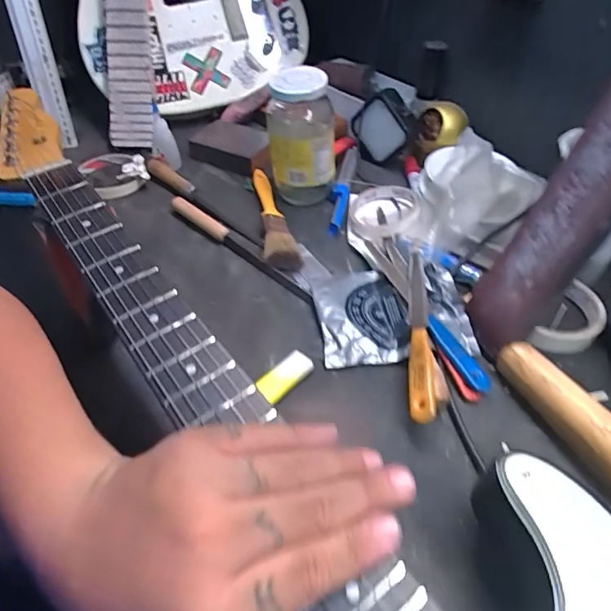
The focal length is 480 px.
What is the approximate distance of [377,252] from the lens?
1.583 feet

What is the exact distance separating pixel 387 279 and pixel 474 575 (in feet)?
0.833

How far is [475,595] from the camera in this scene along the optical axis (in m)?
0.268

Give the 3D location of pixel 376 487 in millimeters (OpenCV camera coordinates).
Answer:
(35, 89, 234)

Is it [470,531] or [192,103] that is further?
[192,103]

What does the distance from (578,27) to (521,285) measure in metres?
0.472

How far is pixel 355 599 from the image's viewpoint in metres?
0.212

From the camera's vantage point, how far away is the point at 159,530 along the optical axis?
20.4cm

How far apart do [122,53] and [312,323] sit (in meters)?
0.480

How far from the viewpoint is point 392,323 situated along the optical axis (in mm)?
427

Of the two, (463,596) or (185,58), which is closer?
(463,596)

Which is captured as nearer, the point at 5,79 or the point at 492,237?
the point at 492,237

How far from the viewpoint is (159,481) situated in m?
0.217

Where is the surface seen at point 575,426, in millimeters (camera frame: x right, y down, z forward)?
(186, 84, 329)

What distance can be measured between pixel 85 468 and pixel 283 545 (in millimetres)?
119

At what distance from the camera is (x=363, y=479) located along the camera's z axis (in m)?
0.237

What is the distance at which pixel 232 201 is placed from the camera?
575mm

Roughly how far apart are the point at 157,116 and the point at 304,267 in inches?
11.95

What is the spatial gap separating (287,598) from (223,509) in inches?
1.74

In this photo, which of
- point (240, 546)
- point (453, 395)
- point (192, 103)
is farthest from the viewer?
point (192, 103)

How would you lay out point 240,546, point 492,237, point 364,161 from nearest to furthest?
point 240,546
point 492,237
point 364,161

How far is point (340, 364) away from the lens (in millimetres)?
400

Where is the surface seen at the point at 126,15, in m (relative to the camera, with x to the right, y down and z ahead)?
(-0.239, -0.387, 0.635)
